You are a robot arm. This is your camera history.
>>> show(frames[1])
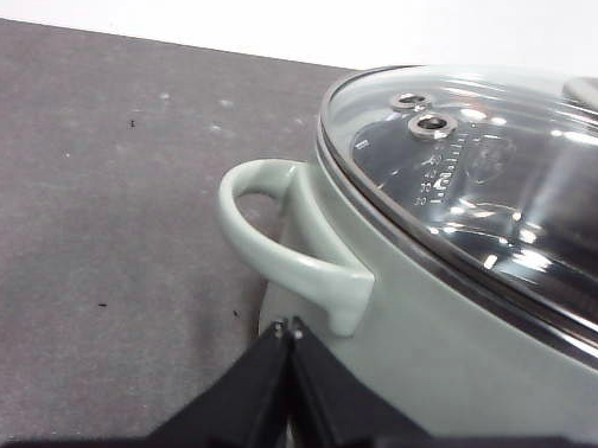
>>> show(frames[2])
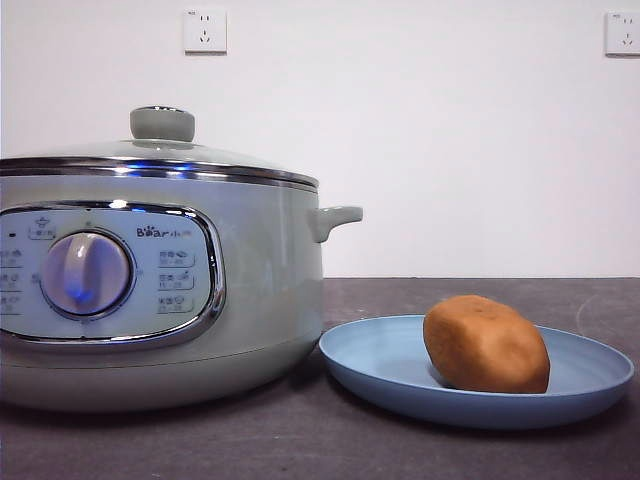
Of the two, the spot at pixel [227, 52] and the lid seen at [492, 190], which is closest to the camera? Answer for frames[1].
The lid seen at [492, 190].

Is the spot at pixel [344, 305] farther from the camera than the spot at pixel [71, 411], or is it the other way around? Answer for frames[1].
The spot at pixel [71, 411].

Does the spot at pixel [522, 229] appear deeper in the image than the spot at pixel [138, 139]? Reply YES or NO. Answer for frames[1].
NO.

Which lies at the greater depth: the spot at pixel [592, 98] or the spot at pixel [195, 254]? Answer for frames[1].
The spot at pixel [195, 254].

